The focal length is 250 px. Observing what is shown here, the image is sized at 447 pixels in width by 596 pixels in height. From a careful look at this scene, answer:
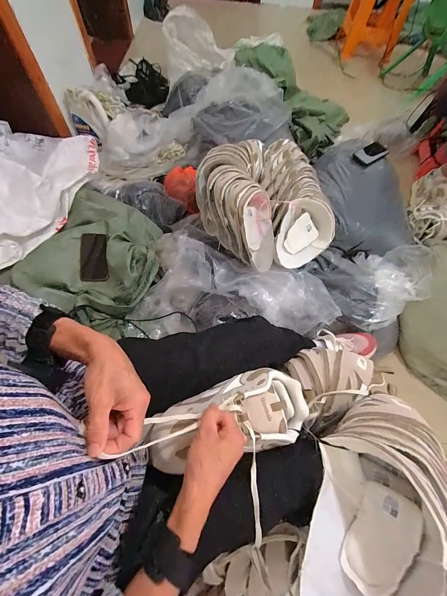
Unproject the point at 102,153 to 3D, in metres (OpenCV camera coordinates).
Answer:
(-0.593, -0.709, 1.216)

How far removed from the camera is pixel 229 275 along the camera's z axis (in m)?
0.74

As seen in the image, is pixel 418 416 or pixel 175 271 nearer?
pixel 418 416

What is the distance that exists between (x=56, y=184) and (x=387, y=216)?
1.31 meters

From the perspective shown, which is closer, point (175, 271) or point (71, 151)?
point (175, 271)

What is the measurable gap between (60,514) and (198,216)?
86.0 centimetres

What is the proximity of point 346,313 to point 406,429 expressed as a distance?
44.3 cm

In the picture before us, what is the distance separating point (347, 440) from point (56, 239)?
904mm

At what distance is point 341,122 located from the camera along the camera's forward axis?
1.56 m

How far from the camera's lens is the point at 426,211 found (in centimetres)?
102.6

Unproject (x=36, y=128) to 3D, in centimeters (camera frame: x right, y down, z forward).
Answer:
(-80.3, -72.5, 106.3)

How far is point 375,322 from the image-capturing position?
2.521 feet

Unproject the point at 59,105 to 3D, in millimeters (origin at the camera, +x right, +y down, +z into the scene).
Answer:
(-695, -815, 1048)

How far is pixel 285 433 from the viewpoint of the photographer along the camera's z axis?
1.212ft

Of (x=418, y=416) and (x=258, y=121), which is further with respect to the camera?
(x=258, y=121)

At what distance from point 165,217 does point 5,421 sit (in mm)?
968

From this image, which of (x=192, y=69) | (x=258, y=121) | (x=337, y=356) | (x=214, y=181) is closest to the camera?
(x=337, y=356)

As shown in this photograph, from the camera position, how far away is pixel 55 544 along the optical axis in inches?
6.69

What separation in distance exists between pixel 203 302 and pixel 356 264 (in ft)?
1.82

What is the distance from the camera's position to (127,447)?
27.0cm

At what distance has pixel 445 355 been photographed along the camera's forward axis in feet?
2.63

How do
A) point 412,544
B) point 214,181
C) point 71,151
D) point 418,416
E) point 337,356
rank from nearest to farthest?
point 412,544
point 418,416
point 337,356
point 214,181
point 71,151

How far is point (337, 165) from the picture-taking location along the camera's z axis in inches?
42.62
